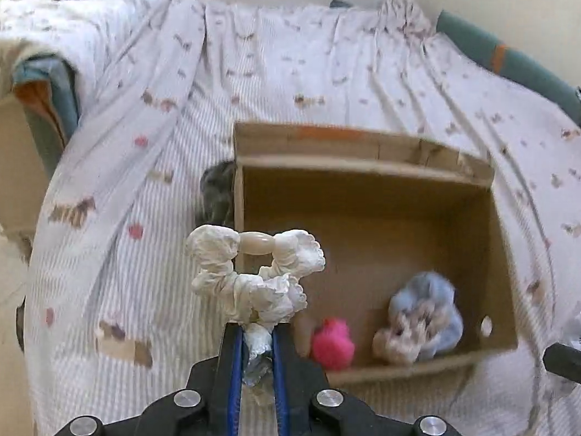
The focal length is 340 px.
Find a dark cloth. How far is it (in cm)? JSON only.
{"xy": [216, 194], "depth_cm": 40.6}
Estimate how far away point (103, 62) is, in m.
0.58
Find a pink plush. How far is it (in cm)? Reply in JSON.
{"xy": [333, 345], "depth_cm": 31.0}
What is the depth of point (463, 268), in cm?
36.7
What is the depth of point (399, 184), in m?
0.32
